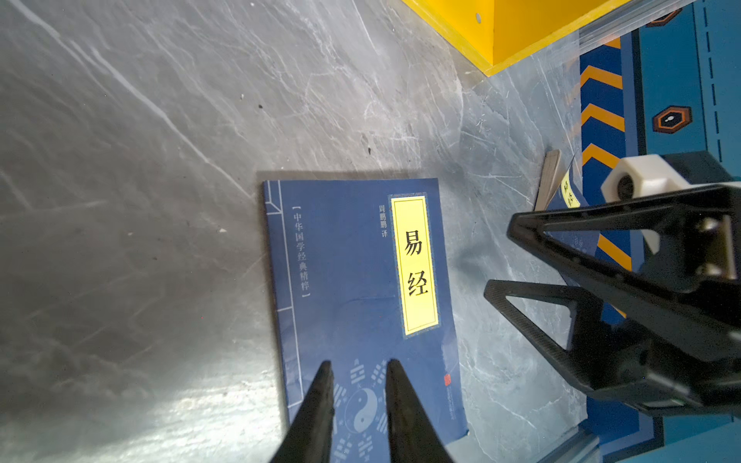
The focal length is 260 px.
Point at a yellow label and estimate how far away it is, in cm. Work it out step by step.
Pixel: (415, 265)
Edge pixels: (407, 197), (421, 329)
Size in the image = √((421 − 407)² + (329 − 197)²) = 133 px
Actual size ≈ 9.3 cm
Distance from the camera = focal length × actual size ÷ size in the image = 260 × 9.3 ÷ 133 = 18.2 cm
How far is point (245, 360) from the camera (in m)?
0.138
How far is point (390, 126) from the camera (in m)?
0.206
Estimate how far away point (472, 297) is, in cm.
25.9
